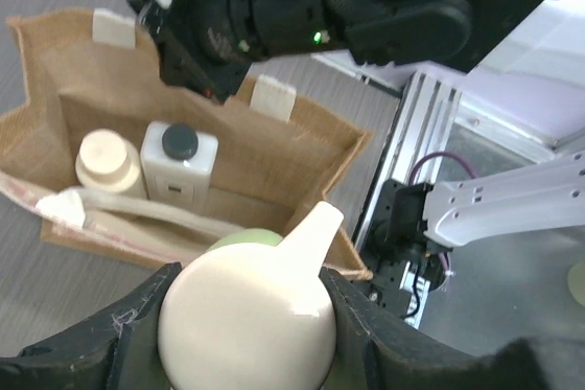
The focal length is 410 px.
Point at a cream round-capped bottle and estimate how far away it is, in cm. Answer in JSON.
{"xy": [108, 166], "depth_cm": 40.8}
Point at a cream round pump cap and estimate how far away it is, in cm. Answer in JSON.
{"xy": [247, 326], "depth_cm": 11.2}
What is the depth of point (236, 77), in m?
0.313
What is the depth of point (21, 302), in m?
0.506
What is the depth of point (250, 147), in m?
0.463
